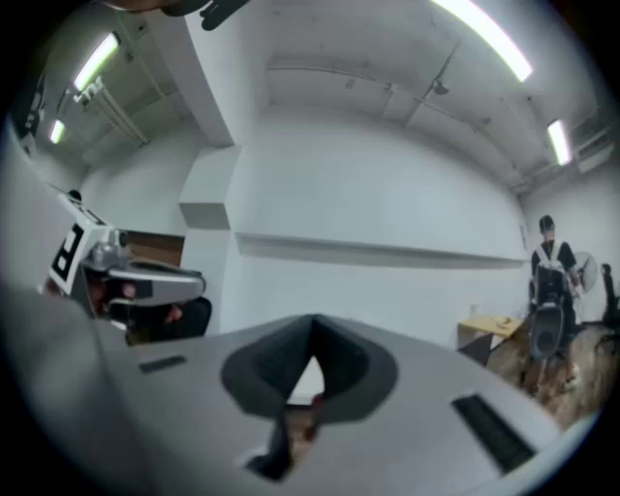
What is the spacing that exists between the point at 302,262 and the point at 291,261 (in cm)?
9.1

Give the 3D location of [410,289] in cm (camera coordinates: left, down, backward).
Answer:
(-86.1, 39.0, -111.5)

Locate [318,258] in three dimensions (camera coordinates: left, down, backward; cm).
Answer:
(-4.7, 10.4, -113.9)

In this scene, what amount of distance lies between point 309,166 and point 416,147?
1.322m

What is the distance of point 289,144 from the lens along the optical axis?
1174 mm

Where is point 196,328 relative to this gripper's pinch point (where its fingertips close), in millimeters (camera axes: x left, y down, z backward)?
(687, 450, -558)

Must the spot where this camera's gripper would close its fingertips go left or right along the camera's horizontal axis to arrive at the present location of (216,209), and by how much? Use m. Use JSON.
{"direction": "left", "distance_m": 0.636}

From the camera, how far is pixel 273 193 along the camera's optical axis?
3.463 ft

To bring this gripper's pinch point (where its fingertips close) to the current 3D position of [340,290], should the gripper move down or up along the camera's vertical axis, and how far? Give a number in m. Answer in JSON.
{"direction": "down", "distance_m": 0.300}

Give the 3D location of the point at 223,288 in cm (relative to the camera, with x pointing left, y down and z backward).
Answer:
(59.8, 29.2, -87.2)

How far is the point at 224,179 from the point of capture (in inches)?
34.44

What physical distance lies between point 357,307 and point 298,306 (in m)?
0.464

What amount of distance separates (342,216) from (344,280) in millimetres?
493

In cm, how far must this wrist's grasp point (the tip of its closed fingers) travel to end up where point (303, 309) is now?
105.0

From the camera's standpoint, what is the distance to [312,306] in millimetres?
1065

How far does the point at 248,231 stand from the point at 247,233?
4.0 cm

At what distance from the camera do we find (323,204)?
1053 millimetres

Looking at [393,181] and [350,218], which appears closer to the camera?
[350,218]

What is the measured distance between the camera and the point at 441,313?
1.078 metres

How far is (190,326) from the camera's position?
661 mm

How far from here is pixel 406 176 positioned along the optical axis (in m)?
1.175

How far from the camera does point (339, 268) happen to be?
1.129m

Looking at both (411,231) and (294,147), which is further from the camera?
(294,147)

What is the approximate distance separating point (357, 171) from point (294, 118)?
94.8 centimetres

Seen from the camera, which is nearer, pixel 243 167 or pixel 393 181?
pixel 243 167
